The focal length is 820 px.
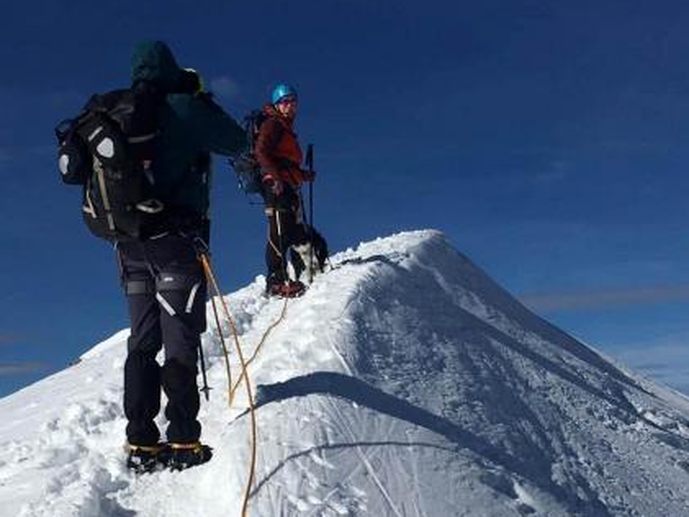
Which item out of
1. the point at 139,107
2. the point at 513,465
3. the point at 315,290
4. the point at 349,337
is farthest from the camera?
the point at 315,290

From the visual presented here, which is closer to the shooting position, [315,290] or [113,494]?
[113,494]

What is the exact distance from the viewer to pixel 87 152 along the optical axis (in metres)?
6.59

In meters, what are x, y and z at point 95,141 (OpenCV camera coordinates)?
(-1.94, -0.91, 6.31)

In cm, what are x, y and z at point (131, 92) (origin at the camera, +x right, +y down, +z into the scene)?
(-170, -133, 645)

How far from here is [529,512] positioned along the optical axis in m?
6.49

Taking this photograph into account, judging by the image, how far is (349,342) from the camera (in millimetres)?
8701

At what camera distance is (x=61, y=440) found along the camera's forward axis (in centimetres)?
778

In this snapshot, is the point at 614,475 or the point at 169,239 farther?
the point at 614,475

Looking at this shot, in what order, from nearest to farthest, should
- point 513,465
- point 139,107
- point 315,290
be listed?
point 139,107
point 513,465
point 315,290

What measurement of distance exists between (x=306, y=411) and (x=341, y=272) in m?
5.56

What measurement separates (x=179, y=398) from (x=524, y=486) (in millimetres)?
2932

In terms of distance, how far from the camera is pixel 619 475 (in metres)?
8.49

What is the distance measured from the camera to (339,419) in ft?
22.8

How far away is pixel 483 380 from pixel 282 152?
15.9 ft

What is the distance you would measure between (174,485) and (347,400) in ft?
5.60

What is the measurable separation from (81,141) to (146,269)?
1180mm

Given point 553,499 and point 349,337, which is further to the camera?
point 349,337

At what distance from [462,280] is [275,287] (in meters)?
3.27

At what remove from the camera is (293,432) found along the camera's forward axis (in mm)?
6585

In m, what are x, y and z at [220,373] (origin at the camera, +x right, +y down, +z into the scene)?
(-1.40, 1.29, 9.25)

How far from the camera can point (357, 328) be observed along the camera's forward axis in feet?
30.1

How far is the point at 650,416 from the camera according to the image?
1159cm
